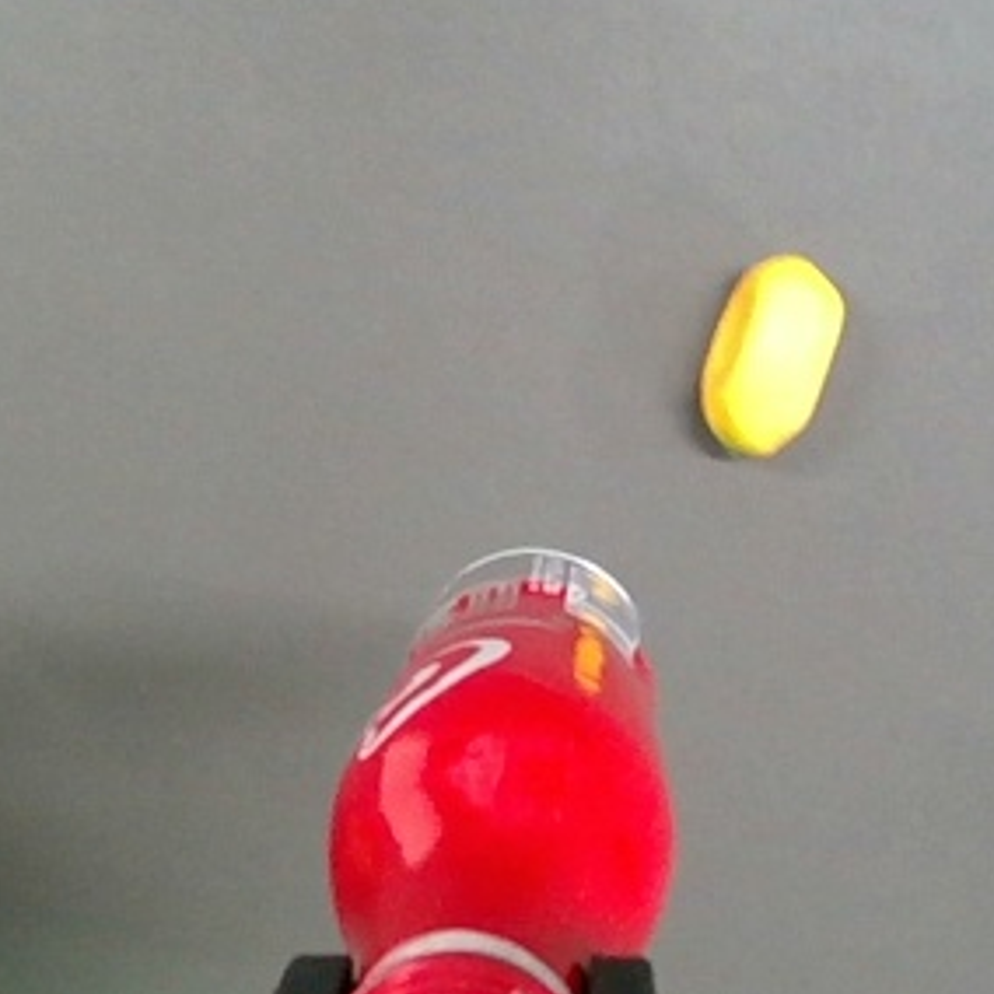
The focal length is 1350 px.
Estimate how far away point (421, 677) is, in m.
0.204
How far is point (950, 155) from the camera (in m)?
0.582
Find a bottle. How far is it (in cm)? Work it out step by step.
Pixel: (498, 813)
Endpoints: (337, 911), (651, 926)
Apparent size = sqrt((651 - 337)^2 + (926 - 911)^2) = 314 px
True size ≈ 4.2 cm
Depth = focal length * true size / apparent size = 1350 * 4.2 / 314 = 18.1 cm
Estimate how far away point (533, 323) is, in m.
0.593
